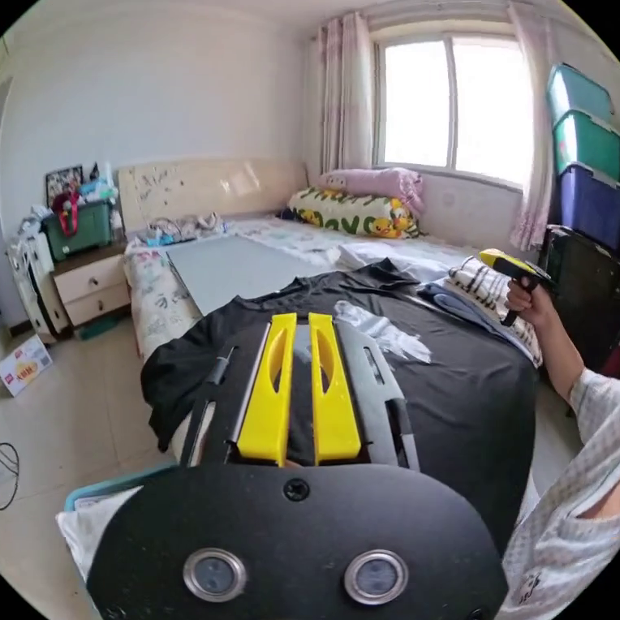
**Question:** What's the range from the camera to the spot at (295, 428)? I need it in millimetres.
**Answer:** I'd estimate 317 mm.

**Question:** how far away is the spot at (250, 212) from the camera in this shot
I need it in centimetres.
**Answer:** The spot at (250, 212) sits about 246.7 cm away.

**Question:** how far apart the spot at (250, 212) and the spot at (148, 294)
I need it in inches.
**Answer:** roughly 79.5 in

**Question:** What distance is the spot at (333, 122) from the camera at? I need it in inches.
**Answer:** Around 83.0 in.

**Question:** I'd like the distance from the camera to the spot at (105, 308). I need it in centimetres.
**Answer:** That's 130.0 cm.

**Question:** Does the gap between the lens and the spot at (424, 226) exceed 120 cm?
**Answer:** yes

